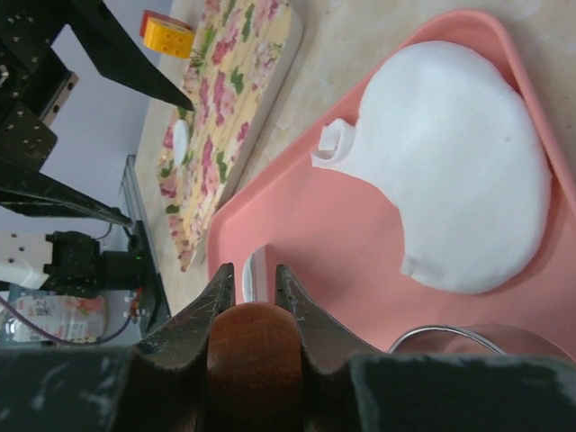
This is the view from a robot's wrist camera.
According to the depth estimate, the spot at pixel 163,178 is 0.552 meters from the camera.
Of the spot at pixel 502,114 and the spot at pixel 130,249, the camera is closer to the spot at pixel 502,114.
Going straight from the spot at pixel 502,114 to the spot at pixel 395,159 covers 0.059 meters.
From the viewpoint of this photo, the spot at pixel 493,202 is 0.158 meters away.
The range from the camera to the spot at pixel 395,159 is 0.205 meters.
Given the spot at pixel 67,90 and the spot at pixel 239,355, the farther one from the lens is the spot at pixel 67,90.
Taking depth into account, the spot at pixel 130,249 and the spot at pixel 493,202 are 0.627 meters apart.
